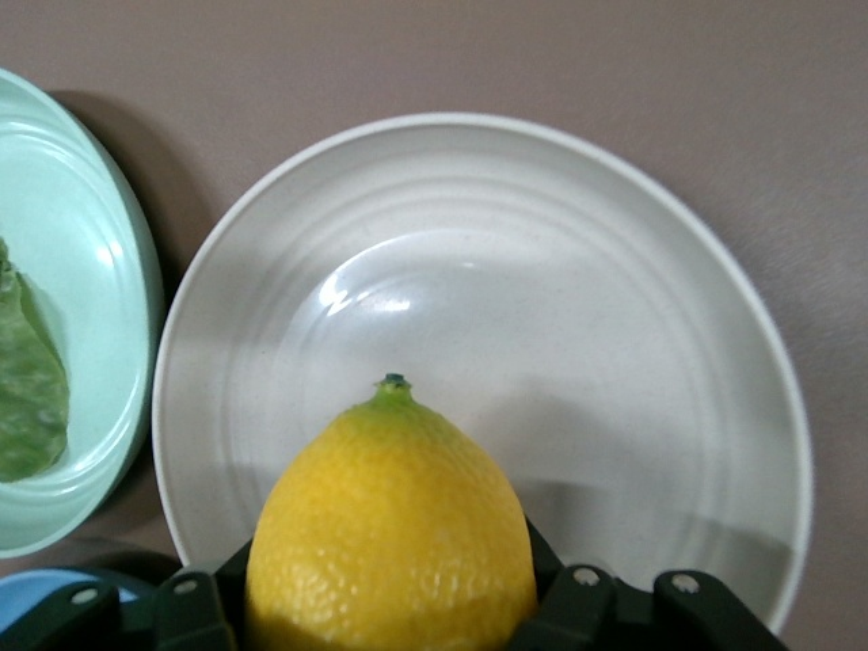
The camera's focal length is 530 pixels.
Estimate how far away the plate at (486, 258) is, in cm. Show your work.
Real size ~ 19.5 cm
Edge pixels: (169, 319), (798, 389)
Apparent size = sqrt((798 - 169)**2 + (389 - 319)**2) = 633 px
Distance = focal length * real size / apparent size = 530 * 19.5 / 633 = 16.3 cm
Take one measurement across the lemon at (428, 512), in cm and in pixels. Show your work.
Real size ~ 5.6 cm
Edge pixels: (262, 512), (522, 512)
Apparent size = 522 - 262 = 260 px
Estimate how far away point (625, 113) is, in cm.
15.6
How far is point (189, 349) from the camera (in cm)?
18.5
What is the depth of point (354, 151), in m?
0.158
